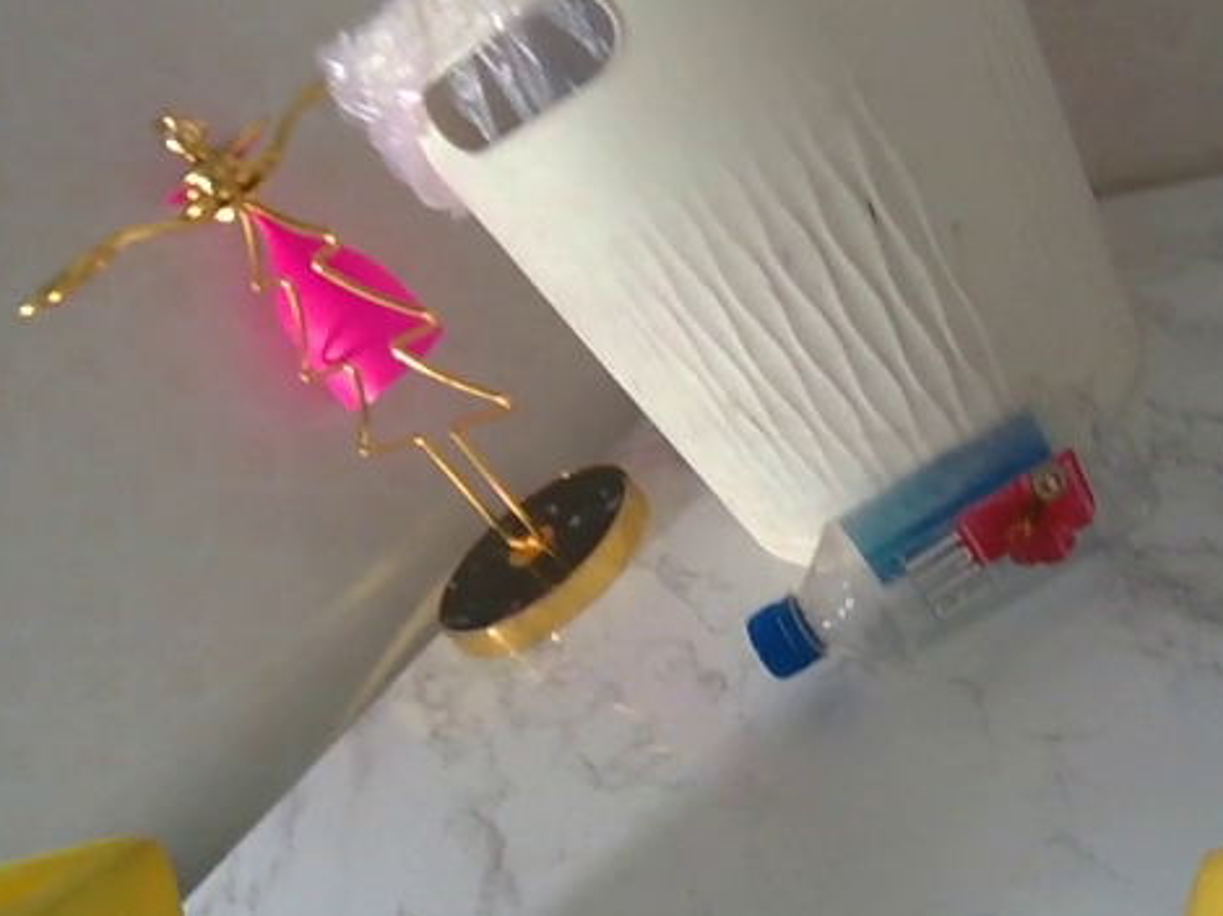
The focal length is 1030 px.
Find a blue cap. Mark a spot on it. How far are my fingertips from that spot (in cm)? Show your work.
Where the fingertips would meet: at (682, 898), depth ~ 9.3 cm
Blue cap: at (784, 638), depth ~ 41.4 cm
Ahead = object depth - fingertip depth = 41.4 - 9.3 = 32.1 cm
Right of the fingertips ~ 4.3 cm
Down from the fingertips ~ 1.9 cm
Straight-line distance = sqrt(ahead**2 + right**2 + down**2) = sqrt(32.1**2 + 4.3**2 + 1.9**2) = 32.4 cm
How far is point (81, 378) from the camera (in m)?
0.617
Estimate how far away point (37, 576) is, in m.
0.614
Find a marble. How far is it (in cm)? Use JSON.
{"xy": [615, 873], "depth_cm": 41.7}
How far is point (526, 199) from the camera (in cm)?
38.5
